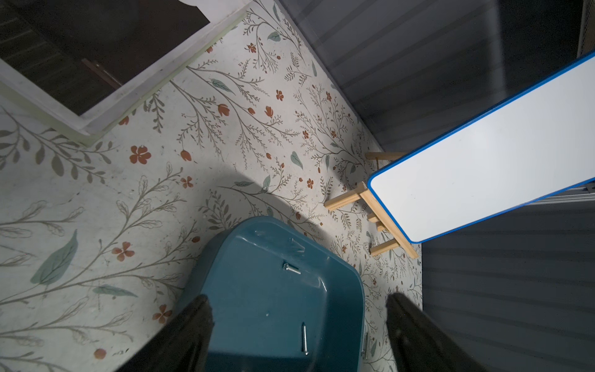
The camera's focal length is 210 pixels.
Q: how far apart the short screw @ (291,269) and the longer screw @ (304,338)
A: 9.1 centimetres
Q: Depth-wise, how much farther is the longer screw @ (304,338) than the point at (77,120)?
A: 15.7 centimetres
Q: If I'm looking through this camera, how far away is the short screw @ (291,269)?
A: 29.0 centimetres
Q: Order the point at (135,165) and the point at (404,194) by distance to the camera: which is closest?
A: The point at (135,165)
Q: how far away is the point at (96,110) from the camera in this shot
A: 13.9 centimetres
Q: Which one's further back, the point at (456,171) or the point at (143,26)?
A: The point at (456,171)
Q: what's the real distance the point at (143,26) to the point at (135,165)
A: 10.6 centimetres
